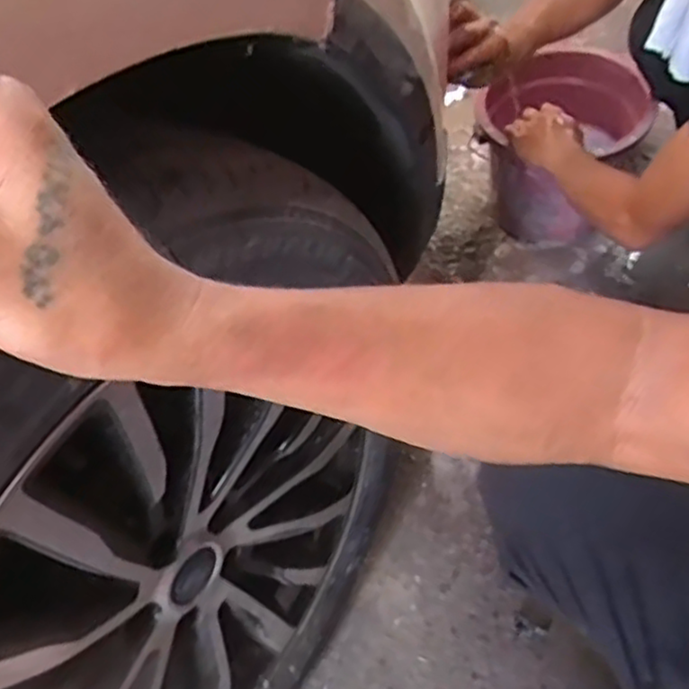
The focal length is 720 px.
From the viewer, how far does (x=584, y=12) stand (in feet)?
3.03

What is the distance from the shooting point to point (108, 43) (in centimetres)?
32.1

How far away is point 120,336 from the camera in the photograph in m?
0.24

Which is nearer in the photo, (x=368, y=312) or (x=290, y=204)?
(x=368, y=312)

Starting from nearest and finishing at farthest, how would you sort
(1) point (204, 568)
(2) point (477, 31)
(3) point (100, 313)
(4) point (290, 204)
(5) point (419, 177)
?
(3) point (100, 313) < (4) point (290, 204) < (1) point (204, 568) < (5) point (419, 177) < (2) point (477, 31)

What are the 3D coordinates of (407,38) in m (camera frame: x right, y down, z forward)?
(0.049, -0.234, 0.578)

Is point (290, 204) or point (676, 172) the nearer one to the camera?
point (290, 204)

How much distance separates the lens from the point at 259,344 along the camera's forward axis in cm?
26.8

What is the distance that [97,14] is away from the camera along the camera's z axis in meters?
0.31

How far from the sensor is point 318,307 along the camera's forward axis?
0.30 m

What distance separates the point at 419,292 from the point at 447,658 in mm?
655

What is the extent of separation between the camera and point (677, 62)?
0.91 meters

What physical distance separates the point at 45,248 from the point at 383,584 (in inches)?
30.99

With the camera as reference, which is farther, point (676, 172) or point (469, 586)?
point (469, 586)

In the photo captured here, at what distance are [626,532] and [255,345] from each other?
41.3 cm

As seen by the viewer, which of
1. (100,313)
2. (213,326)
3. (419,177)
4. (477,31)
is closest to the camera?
(100,313)

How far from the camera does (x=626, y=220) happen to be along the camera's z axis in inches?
32.43

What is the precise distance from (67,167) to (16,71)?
8.5 cm

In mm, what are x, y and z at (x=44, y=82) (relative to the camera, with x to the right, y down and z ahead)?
(-119, -103, 299)

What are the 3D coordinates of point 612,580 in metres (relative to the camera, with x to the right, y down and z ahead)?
(0.211, 0.186, 0.549)

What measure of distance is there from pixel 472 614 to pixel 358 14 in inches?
27.05

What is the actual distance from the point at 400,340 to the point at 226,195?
0.20m

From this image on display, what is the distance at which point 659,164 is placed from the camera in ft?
2.55
